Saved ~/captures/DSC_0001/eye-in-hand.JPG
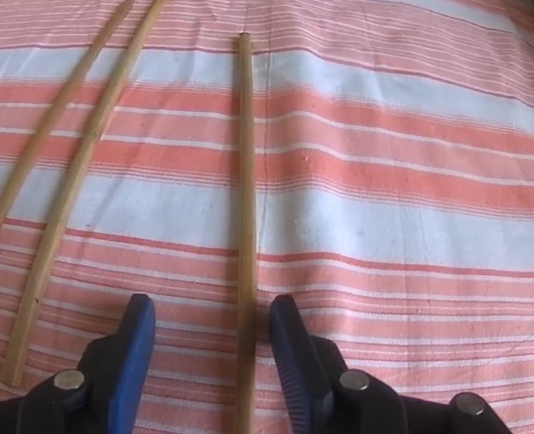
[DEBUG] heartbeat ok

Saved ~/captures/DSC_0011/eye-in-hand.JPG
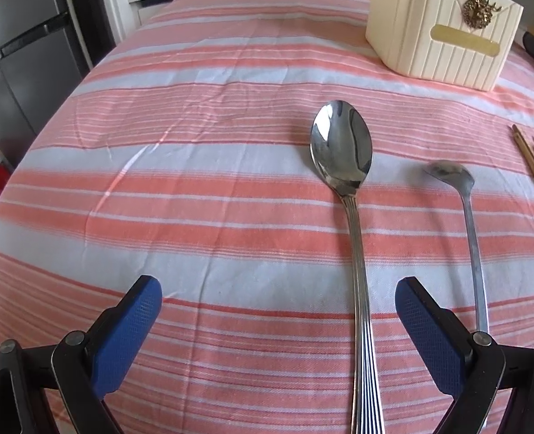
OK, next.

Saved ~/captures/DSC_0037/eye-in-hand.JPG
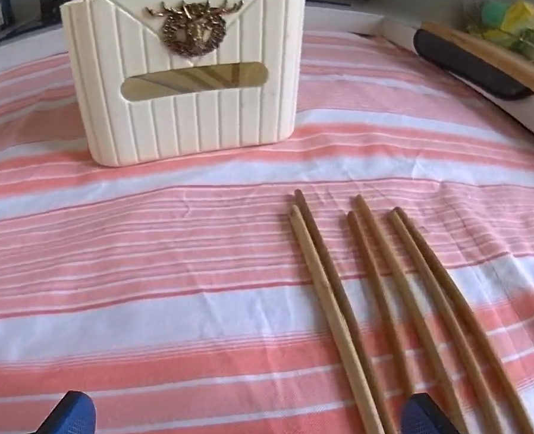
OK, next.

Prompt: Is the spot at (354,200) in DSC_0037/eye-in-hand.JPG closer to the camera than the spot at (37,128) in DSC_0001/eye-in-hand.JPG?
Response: no

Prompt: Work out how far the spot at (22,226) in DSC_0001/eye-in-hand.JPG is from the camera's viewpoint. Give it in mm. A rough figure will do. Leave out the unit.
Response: 131

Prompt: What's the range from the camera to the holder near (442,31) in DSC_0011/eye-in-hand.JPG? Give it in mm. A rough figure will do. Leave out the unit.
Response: 186

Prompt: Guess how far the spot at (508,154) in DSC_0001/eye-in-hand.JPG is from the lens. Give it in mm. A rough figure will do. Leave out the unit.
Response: 175

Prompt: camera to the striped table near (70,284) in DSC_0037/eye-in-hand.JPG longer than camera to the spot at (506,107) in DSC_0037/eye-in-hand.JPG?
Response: no

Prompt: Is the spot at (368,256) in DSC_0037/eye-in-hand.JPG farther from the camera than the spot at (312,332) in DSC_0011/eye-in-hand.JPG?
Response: yes

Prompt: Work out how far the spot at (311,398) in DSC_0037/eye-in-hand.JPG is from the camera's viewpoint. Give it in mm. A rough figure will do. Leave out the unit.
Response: 131

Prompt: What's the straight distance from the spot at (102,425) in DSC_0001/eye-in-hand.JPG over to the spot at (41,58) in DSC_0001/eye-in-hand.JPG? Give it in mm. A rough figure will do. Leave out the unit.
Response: 195

